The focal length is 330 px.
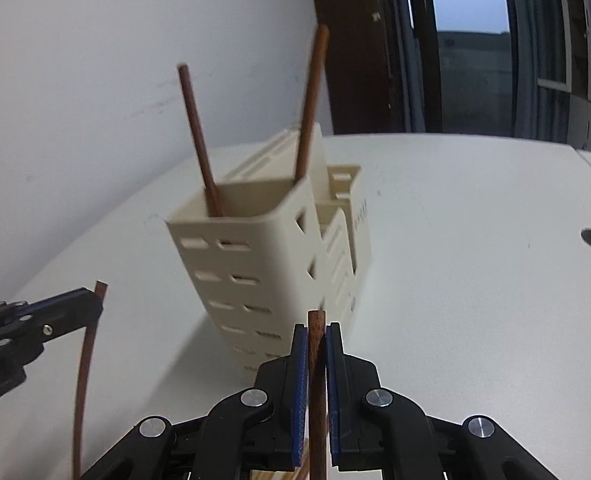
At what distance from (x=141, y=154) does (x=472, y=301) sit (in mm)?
947

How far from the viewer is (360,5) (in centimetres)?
172.4

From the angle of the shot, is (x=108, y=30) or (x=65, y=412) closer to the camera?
(x=65, y=412)

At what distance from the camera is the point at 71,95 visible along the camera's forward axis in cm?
64.3

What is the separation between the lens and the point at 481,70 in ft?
8.134

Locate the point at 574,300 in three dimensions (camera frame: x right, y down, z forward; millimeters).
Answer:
(301, 60, 252)

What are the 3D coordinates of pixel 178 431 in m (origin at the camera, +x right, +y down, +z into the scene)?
(-0.030, 0.046, 0.067)

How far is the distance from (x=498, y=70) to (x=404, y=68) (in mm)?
951

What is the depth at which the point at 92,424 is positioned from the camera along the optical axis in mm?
252

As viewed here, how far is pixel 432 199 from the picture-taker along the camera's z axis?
1.596ft

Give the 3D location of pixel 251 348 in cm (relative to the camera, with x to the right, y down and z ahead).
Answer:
(-3.2, 7.7, 22.3)

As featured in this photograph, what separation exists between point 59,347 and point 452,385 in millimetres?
492

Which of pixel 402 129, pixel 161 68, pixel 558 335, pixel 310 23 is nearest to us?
pixel 558 335

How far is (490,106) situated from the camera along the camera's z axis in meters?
2.616

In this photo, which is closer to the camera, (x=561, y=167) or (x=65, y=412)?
(x=65, y=412)

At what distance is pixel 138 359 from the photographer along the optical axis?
12.42 inches

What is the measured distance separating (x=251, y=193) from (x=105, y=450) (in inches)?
10.87

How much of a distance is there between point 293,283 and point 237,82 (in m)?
1.317

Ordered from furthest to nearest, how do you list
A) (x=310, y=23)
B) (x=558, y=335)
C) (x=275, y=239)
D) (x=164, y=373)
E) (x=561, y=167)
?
1. (x=310, y=23)
2. (x=561, y=167)
3. (x=164, y=373)
4. (x=558, y=335)
5. (x=275, y=239)

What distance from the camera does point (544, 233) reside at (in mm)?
355

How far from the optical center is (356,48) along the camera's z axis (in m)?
1.911

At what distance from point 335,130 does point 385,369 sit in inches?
89.41
